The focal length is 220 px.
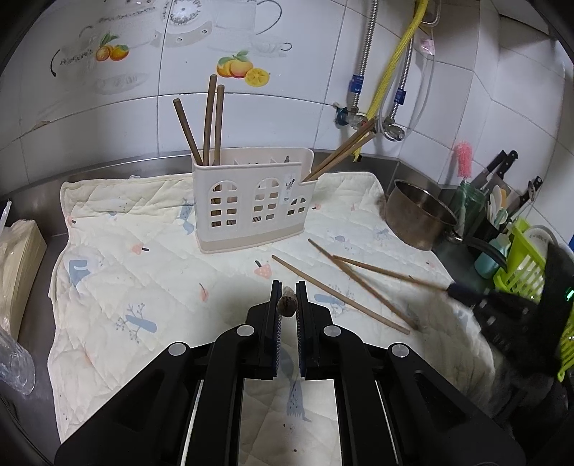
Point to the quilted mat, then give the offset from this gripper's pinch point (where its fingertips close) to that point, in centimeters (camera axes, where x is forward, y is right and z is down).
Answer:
(144, 287), offset (11.7, -19.8, 4.1)

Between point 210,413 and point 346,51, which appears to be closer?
point 210,413

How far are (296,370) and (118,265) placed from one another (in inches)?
11.37

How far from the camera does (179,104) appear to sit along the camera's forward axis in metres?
0.167

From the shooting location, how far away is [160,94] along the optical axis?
27.0 cm

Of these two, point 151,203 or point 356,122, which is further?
point 356,122

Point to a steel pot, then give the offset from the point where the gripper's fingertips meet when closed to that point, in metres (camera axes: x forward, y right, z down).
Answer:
(420, 219), offset (0.264, 0.267, -0.060)

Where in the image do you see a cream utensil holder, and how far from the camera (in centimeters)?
(251,204), 30.7 centimeters

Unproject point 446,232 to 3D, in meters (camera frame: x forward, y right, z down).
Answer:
(0.392, 0.340, 0.002)

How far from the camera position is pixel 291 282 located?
1.023 ft

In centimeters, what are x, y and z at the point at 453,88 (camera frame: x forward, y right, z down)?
(37.0, 43.9, -38.3)

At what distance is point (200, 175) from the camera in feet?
0.808

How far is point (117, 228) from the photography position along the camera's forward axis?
0.992 ft

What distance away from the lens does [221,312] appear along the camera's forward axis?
0.826ft

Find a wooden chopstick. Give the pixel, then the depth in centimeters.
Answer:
(287, 305), 12.3 centimeters

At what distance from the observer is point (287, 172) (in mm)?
300

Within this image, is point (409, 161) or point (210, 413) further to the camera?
point (409, 161)

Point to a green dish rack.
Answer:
(527,272)

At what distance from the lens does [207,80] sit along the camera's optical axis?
294mm

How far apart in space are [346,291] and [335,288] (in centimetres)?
1.8

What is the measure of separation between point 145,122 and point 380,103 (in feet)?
1.639

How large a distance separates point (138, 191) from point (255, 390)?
34.4 cm
